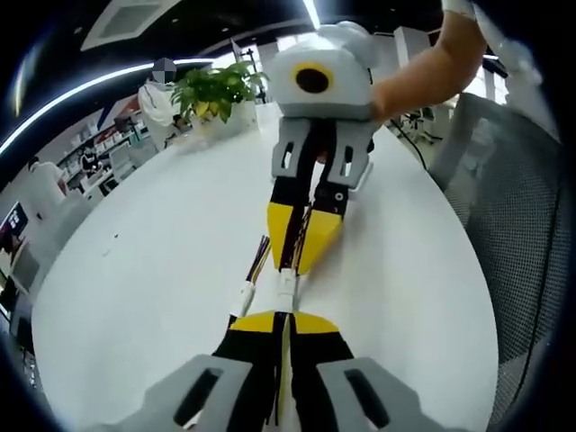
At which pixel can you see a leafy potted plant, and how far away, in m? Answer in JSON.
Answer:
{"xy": [216, 90], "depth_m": 0.503}

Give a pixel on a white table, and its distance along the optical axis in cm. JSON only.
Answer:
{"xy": [135, 270], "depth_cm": 20.8}

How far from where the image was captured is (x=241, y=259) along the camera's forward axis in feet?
0.636

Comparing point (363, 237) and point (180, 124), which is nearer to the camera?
point (363, 237)

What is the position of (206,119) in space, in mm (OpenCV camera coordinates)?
(-297, -388, 586)

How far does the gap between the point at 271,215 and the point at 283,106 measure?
0.092 meters

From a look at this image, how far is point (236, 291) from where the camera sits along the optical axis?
16.6cm

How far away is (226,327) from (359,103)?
205mm

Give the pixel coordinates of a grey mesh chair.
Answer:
(522, 225)

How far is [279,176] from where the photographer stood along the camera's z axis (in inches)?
5.82

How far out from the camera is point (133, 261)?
223 mm

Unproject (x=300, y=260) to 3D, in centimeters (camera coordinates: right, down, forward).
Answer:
(1.0, 2.6, 13.4)

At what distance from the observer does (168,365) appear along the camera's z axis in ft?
0.360

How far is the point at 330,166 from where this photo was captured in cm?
13.8

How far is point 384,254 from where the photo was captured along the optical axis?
165mm

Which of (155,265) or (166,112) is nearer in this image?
(155,265)

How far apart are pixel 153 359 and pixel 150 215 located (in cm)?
29.4

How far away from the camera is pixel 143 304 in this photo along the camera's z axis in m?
0.163

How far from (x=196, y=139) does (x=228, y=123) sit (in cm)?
14.6

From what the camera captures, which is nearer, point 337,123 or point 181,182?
point 337,123
